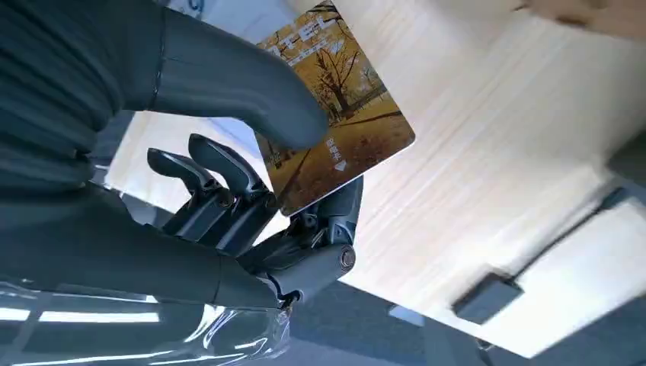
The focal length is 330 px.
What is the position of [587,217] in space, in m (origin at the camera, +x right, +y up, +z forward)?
(0.274, -0.033, 0.339)

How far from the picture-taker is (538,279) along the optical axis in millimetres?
403

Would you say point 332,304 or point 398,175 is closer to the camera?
point 398,175

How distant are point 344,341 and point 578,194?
1.626 m

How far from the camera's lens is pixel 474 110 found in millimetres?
260

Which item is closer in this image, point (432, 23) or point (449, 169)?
point (432, 23)

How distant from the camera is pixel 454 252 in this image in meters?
0.354

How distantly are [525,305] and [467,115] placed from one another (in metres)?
0.310

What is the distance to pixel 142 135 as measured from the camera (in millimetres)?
230

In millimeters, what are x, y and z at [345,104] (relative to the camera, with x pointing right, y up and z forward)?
(8, 31, 125)

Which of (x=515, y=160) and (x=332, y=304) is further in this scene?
(x=332, y=304)

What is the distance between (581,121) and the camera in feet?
0.921

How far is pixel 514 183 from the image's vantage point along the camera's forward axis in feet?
1.022

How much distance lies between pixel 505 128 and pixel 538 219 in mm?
131

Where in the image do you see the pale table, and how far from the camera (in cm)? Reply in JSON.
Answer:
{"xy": [472, 152], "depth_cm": 28.3}

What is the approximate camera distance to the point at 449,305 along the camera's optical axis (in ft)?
1.325

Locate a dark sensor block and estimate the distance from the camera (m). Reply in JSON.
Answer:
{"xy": [487, 297], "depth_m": 0.382}

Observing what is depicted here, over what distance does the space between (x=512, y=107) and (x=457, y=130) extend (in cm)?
4.7

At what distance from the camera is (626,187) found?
1.033ft
